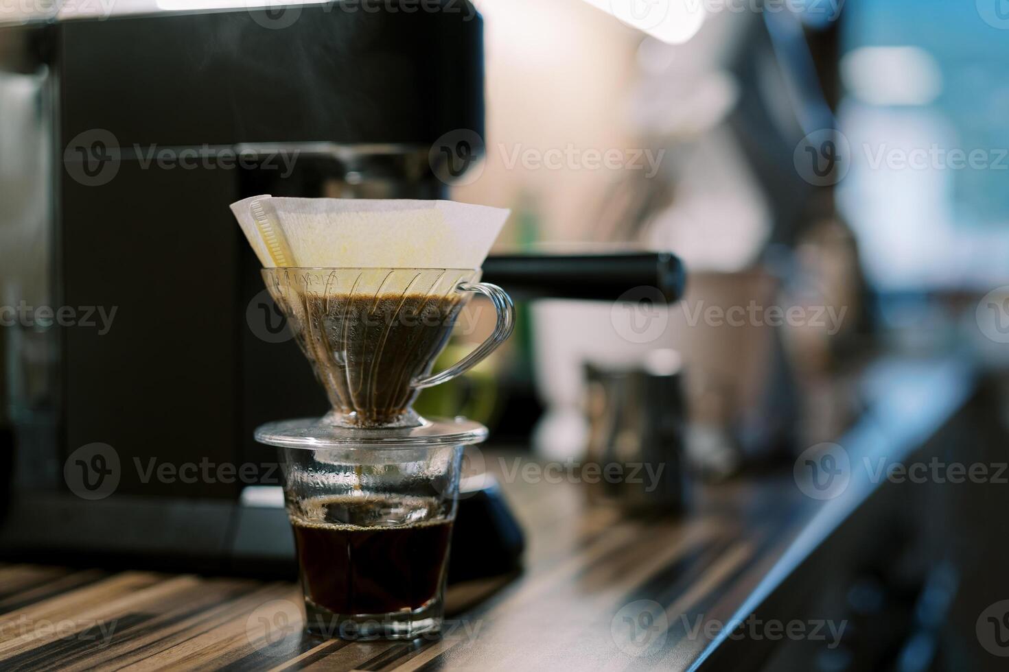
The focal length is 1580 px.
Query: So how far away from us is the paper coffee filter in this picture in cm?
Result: 71.7
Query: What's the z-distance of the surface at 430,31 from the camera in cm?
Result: 83.2
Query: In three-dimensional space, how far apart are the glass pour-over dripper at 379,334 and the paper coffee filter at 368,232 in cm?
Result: 4.8
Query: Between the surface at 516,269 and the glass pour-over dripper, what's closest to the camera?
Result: glass pour-over dripper
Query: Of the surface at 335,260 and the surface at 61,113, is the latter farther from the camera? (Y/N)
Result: Y.
